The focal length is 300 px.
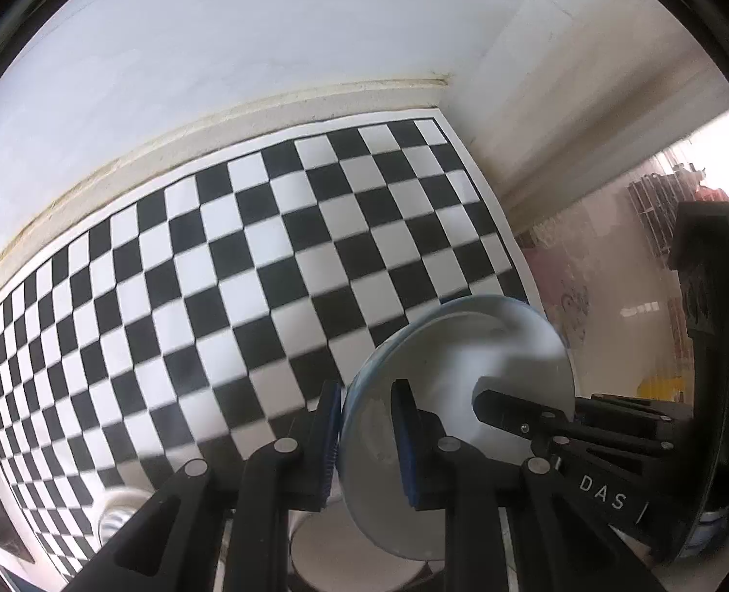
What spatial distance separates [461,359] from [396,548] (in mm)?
92

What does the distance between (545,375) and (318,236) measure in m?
0.205

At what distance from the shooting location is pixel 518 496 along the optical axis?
0.058m

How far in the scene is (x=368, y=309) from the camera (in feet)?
0.823

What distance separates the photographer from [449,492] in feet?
0.201

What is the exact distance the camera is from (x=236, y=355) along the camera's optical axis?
0.224 metres

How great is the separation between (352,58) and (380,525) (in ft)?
1.106

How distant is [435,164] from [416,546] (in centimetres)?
32.4

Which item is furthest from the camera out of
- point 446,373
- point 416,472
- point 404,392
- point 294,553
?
point 294,553

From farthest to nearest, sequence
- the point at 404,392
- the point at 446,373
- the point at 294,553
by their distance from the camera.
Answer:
the point at 294,553 → the point at 446,373 → the point at 404,392

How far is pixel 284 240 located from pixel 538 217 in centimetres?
32.2

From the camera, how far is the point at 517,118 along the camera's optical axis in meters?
0.251

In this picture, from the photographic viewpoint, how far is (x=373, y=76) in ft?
0.806

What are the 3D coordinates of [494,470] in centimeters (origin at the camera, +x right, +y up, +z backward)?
(3.6, -4.7, -6.5)

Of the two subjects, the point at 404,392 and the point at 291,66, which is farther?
the point at 291,66

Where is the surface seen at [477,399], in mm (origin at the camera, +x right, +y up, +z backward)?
(56, -51, -133)

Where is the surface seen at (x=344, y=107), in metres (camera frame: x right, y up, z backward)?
(-0.020, 0.203, -0.272)

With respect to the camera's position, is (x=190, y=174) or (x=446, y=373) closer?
(x=446, y=373)

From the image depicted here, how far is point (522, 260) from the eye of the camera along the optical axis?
289 millimetres

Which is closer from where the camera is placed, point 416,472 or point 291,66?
point 416,472

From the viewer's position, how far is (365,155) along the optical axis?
0.277 metres

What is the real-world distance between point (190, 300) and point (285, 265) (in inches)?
3.55

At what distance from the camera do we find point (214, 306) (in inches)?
8.92
